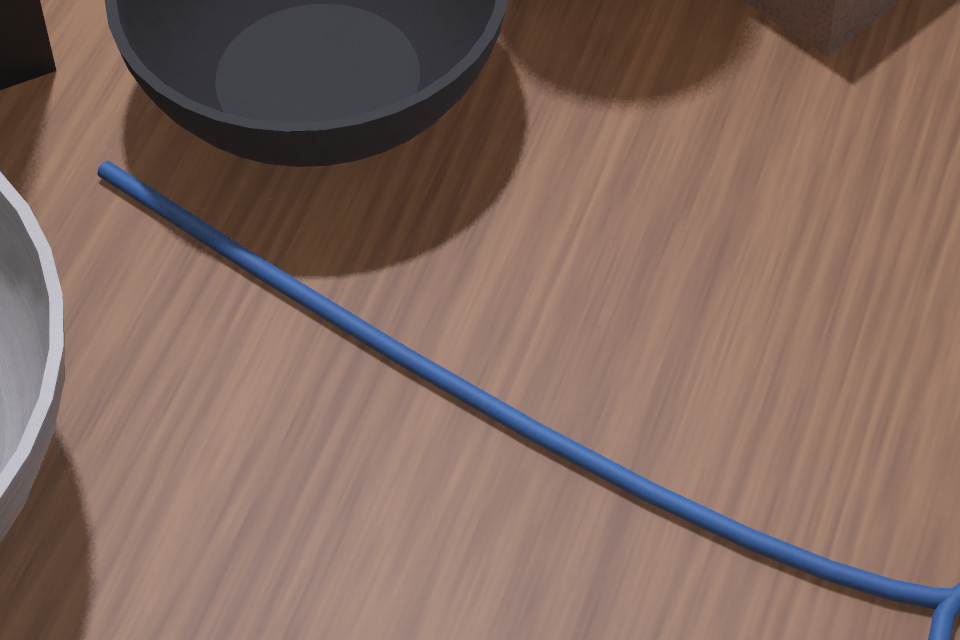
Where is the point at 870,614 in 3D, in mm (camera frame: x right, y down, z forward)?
(89, 67, 531)

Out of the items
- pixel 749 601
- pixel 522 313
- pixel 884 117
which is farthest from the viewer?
pixel 884 117

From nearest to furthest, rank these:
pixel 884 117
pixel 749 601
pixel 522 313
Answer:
pixel 749 601 → pixel 522 313 → pixel 884 117

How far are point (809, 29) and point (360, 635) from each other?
218mm

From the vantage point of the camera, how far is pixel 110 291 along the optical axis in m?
0.593

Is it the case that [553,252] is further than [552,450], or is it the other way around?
[553,252]

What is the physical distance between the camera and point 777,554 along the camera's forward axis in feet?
1.760

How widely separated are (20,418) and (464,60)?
143 millimetres

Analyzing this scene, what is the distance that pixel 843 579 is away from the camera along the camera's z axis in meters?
0.532

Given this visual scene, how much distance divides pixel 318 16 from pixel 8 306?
0.141 m

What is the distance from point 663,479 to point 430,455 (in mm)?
56

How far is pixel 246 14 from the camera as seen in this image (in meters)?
0.645

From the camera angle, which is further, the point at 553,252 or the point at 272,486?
the point at 553,252

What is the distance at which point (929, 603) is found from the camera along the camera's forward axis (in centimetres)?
52.8

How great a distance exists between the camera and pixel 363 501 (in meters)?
0.552

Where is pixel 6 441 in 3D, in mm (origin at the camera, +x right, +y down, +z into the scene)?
(-110, 28, 540)

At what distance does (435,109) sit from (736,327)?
9.3 cm

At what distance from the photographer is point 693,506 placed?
0.544 metres

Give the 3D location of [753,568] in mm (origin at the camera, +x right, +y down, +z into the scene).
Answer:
(63, 57, 539)

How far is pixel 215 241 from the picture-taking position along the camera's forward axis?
0.597 metres

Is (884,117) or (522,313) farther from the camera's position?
(884,117)

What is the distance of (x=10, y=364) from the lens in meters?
0.550

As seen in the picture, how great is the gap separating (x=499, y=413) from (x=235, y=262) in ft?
0.273
